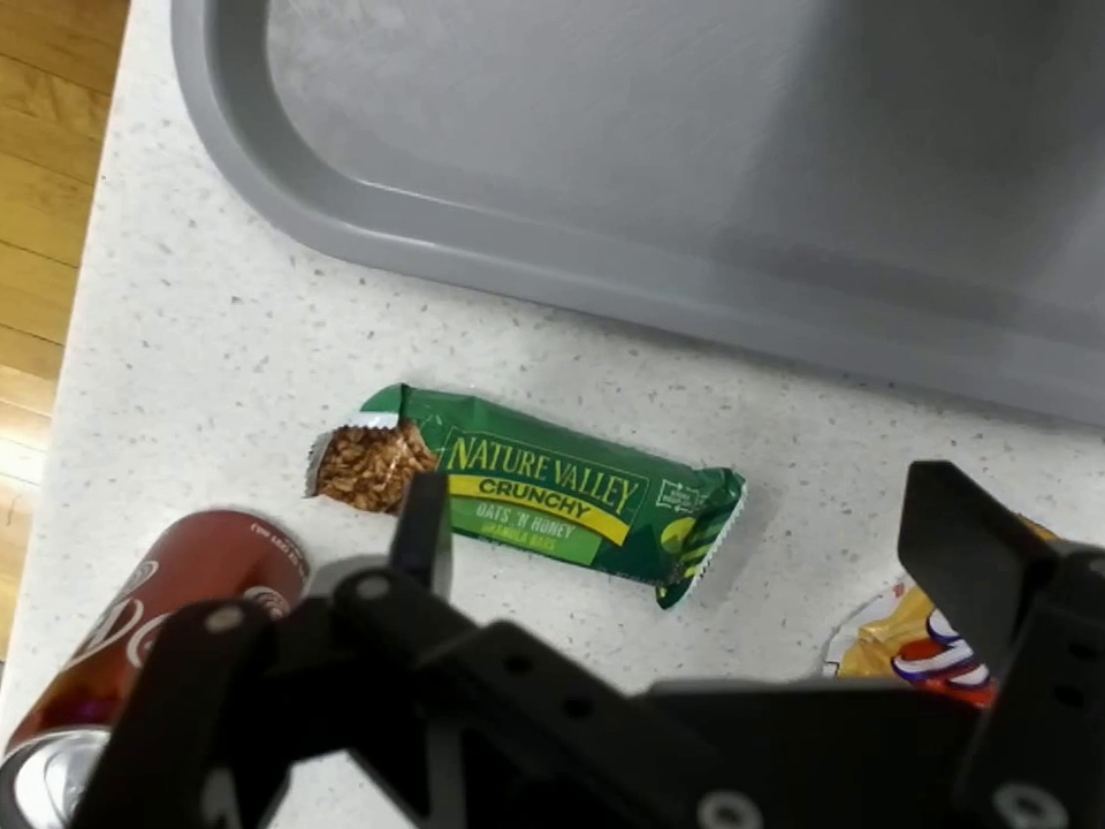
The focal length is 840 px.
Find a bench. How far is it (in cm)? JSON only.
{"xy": [155, 379], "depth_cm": 27.4}
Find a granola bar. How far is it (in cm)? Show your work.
Location: (570, 489)
Edges: (342, 426), (718, 545)
Apparent size = √((718 − 342)² + (545 − 426)²) = 394 px
True size ≈ 12.9 cm
Depth = focal length × true size / apparent size = 840 × 12.9 / 394 = 27.5 cm
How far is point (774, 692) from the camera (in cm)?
9.3
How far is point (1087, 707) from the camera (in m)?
0.080
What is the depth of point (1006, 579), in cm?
12.4
